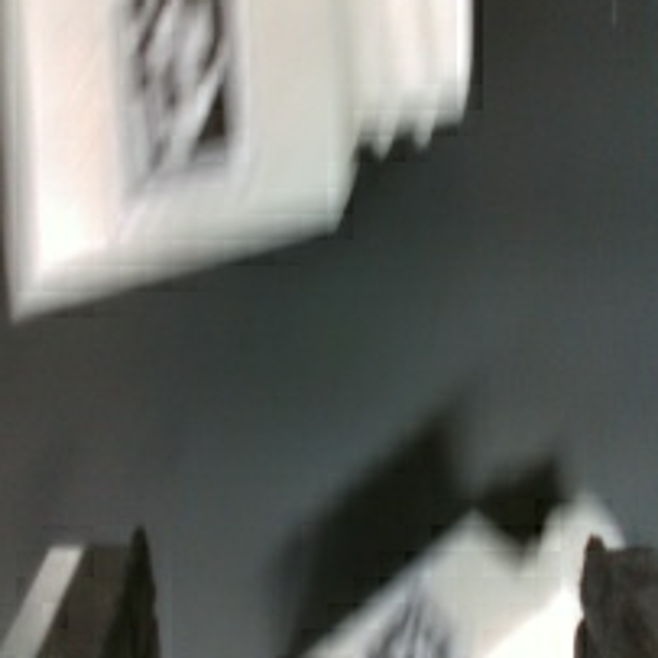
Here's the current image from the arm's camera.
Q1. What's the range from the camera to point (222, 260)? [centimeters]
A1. About 14.1 cm.

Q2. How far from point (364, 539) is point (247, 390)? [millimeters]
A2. About 43 mm.

